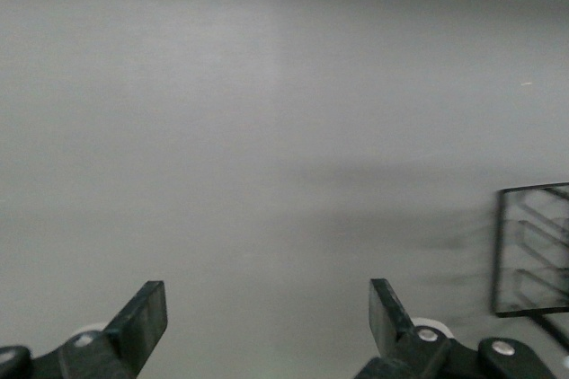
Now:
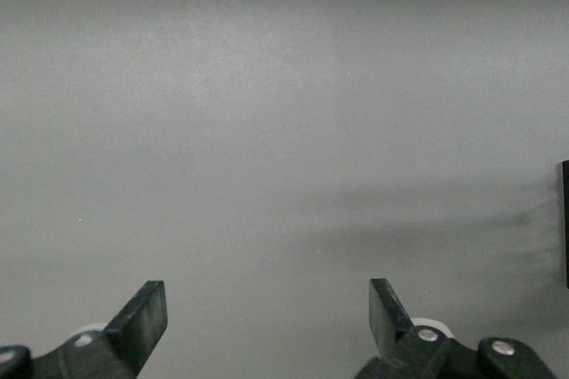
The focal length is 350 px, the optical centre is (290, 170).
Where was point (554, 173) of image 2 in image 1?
[492, 201]
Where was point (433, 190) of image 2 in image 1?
[369, 206]
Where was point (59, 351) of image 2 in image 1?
on the gripper
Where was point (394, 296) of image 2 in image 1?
on the gripper
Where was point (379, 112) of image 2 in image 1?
[320, 122]
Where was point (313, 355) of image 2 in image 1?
[236, 356]
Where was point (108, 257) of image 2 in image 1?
[31, 243]
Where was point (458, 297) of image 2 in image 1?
hidden
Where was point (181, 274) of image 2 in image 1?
[107, 266]
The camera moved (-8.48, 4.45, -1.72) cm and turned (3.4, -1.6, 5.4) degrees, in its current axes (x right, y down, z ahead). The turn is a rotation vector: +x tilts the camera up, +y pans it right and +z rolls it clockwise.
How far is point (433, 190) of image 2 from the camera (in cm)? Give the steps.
In image 1: (369, 206)
Lens distortion: small
With the camera's turn undone = (369, 206) rotated by (-3.4, 1.6, -5.4) degrees = (384, 219)
Parallax in x = 384 - 433 = -49 px
Pixels from centre = 384 - 290 = 94 px
Depth = (focal length * move right - pixels from centre * move ahead) / parallax = (350 * (-8.48) - 94 * (-1.72)) / (-49) = (-2968 - (-161.68)) / (-49) = -2806.32 / (-49) = 57.3 cm
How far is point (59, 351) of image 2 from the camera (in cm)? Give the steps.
In image 1: it moves with the camera, so can't triangulate
Estimated depth ~ 10.2 cm
